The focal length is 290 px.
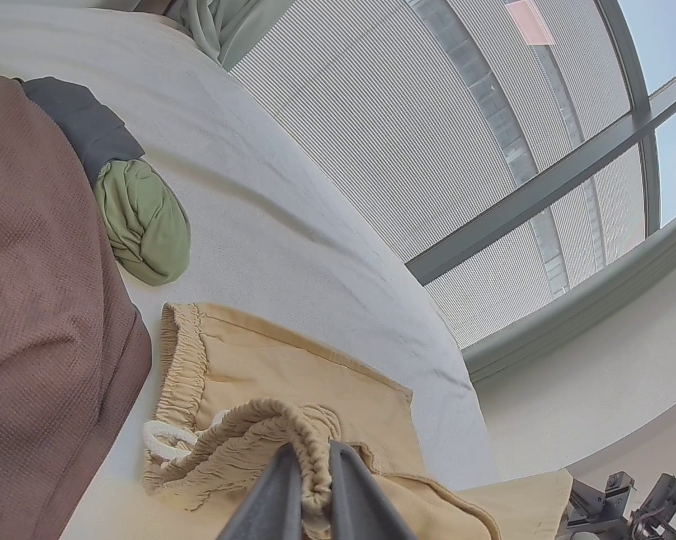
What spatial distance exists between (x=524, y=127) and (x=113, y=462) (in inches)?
65.93

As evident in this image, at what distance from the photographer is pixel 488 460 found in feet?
2.741

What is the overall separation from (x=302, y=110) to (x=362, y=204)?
0.500m

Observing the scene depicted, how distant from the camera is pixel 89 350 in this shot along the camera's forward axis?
139 mm

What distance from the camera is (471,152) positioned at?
1.253 m

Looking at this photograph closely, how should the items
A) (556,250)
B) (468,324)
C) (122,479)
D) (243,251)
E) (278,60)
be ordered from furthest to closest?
(468,324) → (556,250) → (278,60) → (243,251) → (122,479)

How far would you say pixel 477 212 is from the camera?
4.738ft

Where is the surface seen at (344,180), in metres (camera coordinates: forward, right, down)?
(1.291, 0.035, -0.403)

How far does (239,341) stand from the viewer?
25.3 cm

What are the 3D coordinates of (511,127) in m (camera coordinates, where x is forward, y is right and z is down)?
(1.185, 0.812, -0.667)

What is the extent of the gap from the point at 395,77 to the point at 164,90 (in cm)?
91.9

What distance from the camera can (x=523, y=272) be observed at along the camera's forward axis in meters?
1.549

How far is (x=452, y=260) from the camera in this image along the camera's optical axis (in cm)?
144.6

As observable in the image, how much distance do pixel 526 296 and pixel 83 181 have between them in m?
2.033

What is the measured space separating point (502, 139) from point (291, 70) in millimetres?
977

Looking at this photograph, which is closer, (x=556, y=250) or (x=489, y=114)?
(x=489, y=114)

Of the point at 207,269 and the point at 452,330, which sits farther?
the point at 452,330

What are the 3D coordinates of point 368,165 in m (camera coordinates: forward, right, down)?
(1.256, 0.138, -0.464)

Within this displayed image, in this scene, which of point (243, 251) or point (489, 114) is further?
point (489, 114)

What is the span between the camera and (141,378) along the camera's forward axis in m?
0.176

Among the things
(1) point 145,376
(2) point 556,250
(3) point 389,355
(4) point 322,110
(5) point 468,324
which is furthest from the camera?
(5) point 468,324

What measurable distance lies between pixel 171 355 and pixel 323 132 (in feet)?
3.790

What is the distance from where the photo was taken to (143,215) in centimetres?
22.2
